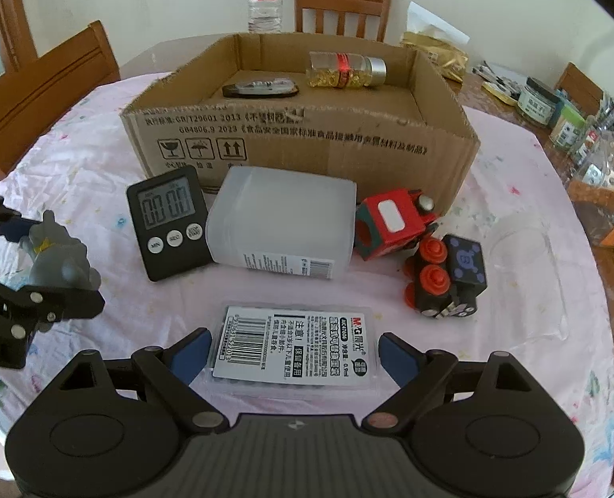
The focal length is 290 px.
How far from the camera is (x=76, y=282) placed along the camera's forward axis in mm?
117

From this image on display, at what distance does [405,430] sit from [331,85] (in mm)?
347

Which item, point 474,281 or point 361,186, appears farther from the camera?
point 361,186

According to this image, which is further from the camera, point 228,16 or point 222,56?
point 228,16

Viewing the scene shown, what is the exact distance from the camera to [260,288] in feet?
0.58

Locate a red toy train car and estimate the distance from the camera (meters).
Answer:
(393, 222), 0.150 meters

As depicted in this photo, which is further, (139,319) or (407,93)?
(407,93)

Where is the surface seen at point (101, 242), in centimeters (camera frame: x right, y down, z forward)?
(-16.1, -0.7, 19.2)

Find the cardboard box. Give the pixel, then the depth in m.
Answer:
(306, 152), 0.183 m

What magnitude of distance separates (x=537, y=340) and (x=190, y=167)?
27.5 cm

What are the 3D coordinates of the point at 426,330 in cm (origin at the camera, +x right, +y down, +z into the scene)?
(7.4, 4.9, 16.6)

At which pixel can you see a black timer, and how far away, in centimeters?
[169, 222], 17.6 centimeters

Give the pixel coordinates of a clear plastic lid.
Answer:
[524, 271]

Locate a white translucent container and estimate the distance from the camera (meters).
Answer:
(282, 220), 0.159 meters

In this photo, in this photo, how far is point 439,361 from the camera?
0.272 feet

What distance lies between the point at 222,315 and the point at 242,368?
3.7 centimetres

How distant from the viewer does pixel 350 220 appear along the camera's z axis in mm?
161

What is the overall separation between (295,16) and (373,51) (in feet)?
3.01

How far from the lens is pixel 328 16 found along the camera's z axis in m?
0.92

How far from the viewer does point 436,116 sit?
239mm

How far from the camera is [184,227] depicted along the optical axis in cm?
17.8

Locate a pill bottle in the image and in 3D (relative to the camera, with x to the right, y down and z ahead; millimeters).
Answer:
(346,71), at (46, -201, 290)

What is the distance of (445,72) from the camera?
0.42 metres
